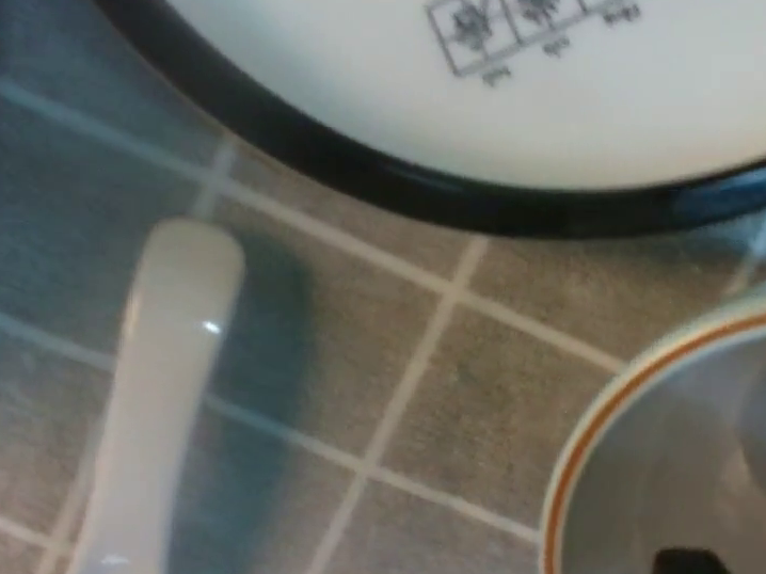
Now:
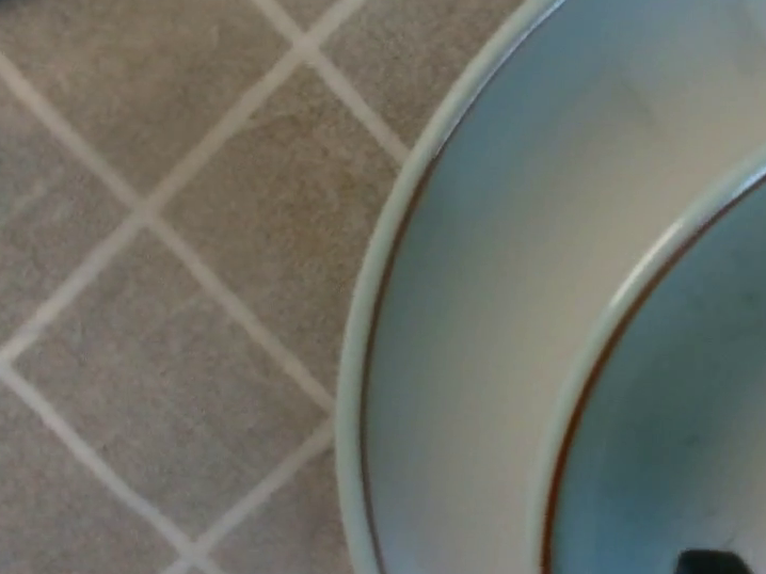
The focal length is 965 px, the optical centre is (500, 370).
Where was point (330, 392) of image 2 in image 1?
out of view
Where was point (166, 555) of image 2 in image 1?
out of view
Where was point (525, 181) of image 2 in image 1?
out of view
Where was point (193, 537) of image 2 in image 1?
out of view
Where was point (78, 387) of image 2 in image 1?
out of view
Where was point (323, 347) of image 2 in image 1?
out of view
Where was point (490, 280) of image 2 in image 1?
out of view
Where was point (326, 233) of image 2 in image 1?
out of view
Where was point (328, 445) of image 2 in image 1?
out of view
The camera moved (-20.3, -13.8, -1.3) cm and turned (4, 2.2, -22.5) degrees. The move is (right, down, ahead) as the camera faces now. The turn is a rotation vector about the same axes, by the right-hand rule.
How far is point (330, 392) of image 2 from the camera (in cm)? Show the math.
Same point in image 1: out of view, so can't triangulate
Estimated depth ≈ 17.2 cm
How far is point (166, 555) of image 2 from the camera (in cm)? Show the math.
Same point in image 1: out of view, so can't triangulate
Estimated depth ≈ 18.0 cm
